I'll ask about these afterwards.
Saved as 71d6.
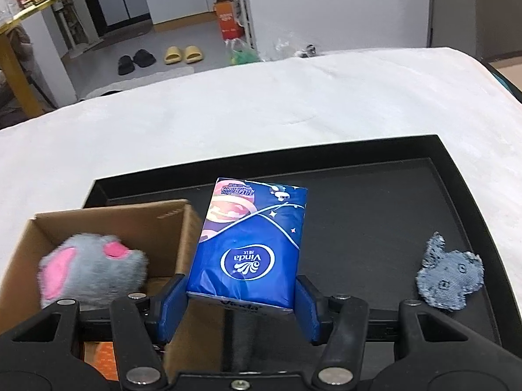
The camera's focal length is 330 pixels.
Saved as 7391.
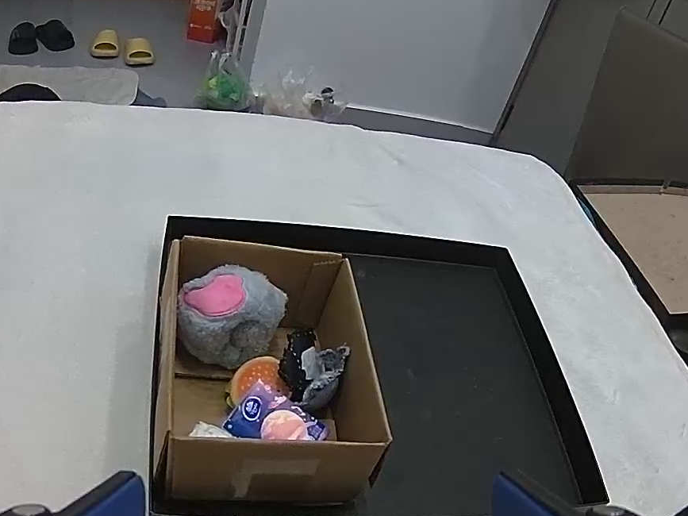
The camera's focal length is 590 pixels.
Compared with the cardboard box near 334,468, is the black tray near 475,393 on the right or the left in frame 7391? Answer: right
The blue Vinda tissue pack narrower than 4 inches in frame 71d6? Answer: Yes
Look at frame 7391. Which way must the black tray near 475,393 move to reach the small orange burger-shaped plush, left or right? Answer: left
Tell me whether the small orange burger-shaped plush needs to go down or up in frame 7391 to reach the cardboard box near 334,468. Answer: down
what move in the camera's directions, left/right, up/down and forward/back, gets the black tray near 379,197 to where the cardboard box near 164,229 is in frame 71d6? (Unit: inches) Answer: left by 7.7; down by 1.0; back by 2.9
